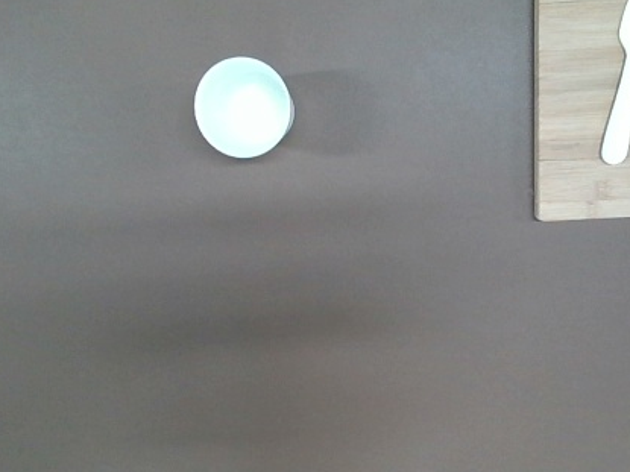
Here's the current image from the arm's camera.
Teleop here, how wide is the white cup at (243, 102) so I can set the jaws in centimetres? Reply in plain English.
The true width of the white cup at (243, 102) is 7.7 cm.
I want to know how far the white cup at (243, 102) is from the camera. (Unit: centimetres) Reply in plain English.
The depth of the white cup at (243, 102) is 46.5 cm.
